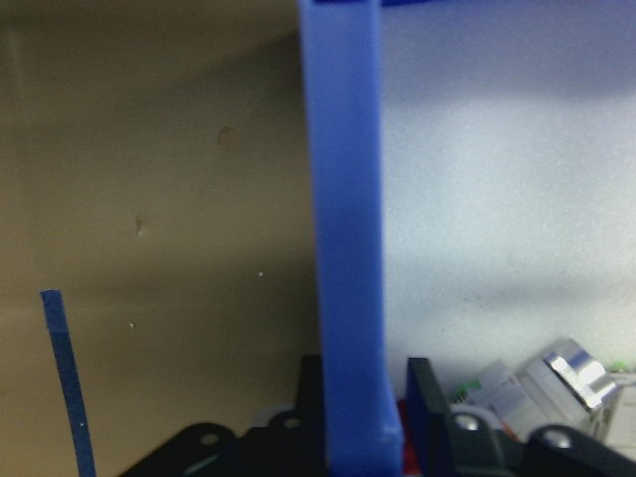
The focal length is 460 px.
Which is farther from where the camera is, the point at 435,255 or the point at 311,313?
the point at 311,313

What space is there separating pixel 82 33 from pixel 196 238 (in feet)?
0.322

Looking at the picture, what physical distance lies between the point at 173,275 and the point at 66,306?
0.056 m

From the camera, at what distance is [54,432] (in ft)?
0.797

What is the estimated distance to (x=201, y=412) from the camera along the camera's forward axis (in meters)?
0.239

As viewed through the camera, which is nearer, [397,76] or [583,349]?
[397,76]

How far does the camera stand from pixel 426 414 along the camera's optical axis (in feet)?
0.416

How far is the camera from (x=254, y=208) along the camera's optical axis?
0.211m

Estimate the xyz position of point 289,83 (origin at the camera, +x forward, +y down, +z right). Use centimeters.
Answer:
(19.7, -6.6, -1.4)

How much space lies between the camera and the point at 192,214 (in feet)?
0.694

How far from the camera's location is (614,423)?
0.644 feet

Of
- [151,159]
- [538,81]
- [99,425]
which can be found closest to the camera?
[538,81]

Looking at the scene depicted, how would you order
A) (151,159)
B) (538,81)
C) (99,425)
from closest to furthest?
(538,81), (151,159), (99,425)

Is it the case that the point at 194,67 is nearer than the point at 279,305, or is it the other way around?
the point at 194,67

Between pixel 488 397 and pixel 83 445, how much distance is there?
0.209 meters

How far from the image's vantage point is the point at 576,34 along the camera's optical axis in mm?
178

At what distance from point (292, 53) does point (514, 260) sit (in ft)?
0.430

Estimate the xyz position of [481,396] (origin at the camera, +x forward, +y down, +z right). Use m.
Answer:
(0.202, 0.069, 0.070)

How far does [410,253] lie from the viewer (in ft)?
0.662

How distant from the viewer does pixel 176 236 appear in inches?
8.44

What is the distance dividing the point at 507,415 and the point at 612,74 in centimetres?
14.4

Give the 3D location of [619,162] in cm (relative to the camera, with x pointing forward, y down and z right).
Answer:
(19.1, -3.2, 12.4)

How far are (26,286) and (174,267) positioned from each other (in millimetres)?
73
